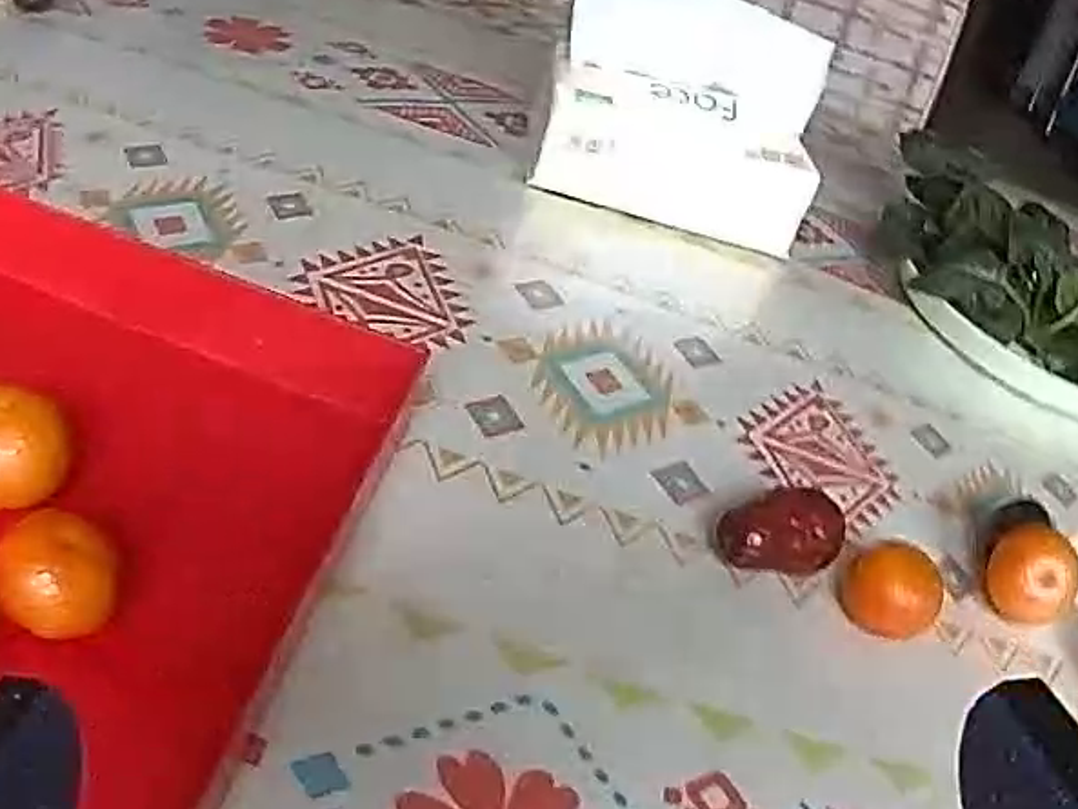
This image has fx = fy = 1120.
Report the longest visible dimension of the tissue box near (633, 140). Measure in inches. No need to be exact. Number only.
5
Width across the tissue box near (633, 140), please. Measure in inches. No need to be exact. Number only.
3
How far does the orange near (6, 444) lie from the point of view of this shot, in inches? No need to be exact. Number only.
11
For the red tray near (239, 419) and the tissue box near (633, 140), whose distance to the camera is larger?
tissue box
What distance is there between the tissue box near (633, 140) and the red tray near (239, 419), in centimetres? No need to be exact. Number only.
26
